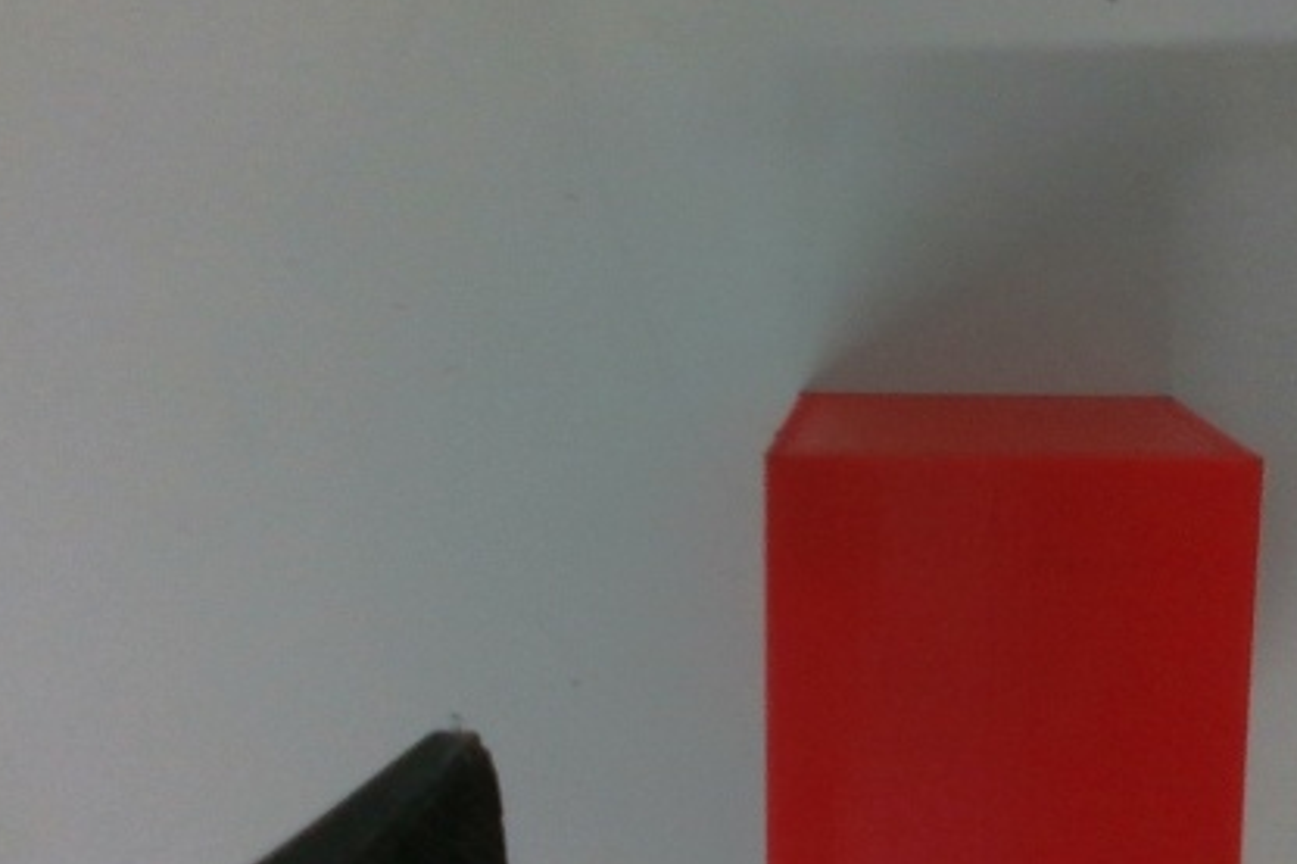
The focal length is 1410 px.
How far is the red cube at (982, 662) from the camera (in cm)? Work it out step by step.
Real size ≈ 5.0 cm
Opposite edges: (768, 662), (1251, 662)
Apparent size = 1251 - 768 = 483 px
Depth = focal length * real size / apparent size = 1410 * 5.0 / 483 = 14.6 cm
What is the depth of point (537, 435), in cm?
19.3
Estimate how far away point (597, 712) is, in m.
0.202
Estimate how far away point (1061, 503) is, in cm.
14.3
